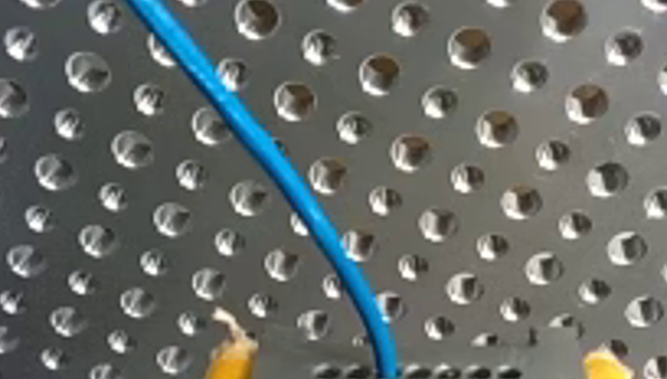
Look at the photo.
From the lens, the spot at pixel (596, 328) is about 9.4 in away.
From the lens, the spot at pixel (269, 129) is about 8.6 in away.
From the lens, the spot at pixel (622, 178) is about 8.6 in away.
From the lens, the spot at pixel (478, 220) is about 8.9 in away.
From the lens, the spot at pixel (174, 129) is about 8.7 in away.
From the lens, the spot at pixel (282, 230) is about 9.2 in away.
